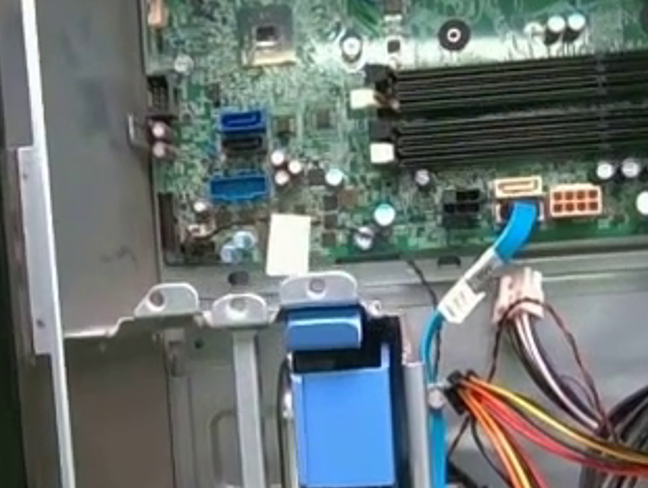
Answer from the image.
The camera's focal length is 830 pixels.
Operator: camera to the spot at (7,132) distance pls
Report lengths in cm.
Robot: About 17.8 cm.
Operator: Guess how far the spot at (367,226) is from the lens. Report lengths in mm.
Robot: About 321 mm.
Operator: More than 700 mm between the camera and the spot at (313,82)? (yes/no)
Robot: No.
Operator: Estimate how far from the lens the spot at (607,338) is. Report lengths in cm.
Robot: About 32.0 cm.
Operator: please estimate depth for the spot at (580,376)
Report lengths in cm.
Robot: About 31.8 cm.
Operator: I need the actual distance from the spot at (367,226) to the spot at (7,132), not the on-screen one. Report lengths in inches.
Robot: About 6.6 in.
